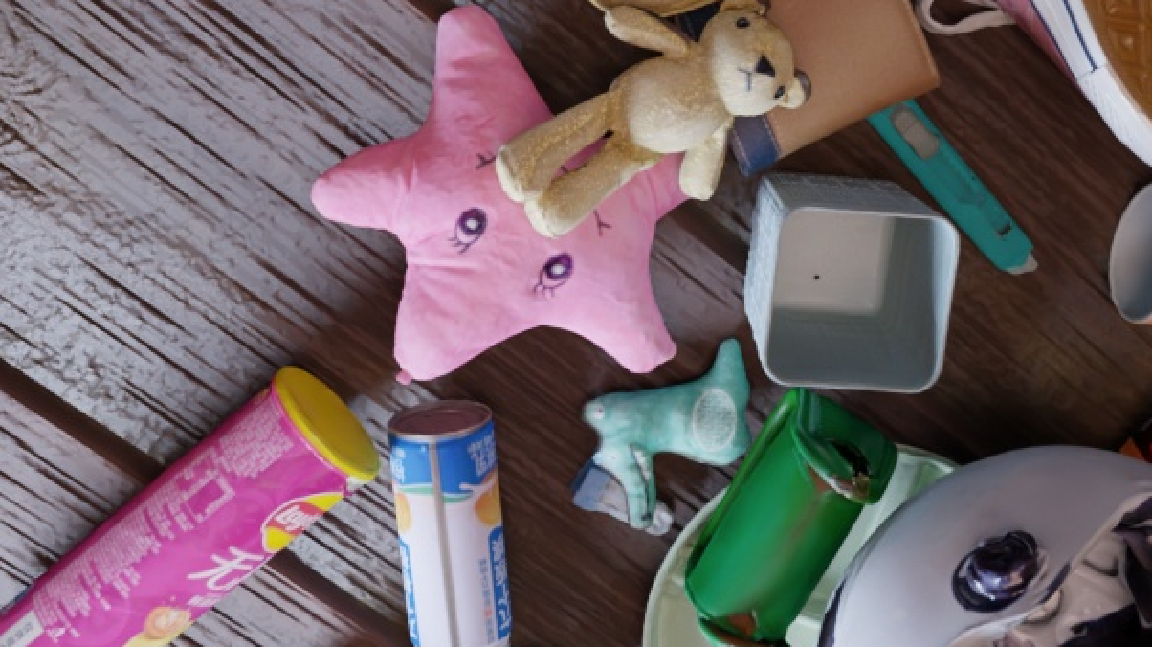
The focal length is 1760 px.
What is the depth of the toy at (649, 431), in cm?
93.5
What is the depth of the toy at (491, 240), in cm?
87.0
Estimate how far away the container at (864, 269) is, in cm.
88.9
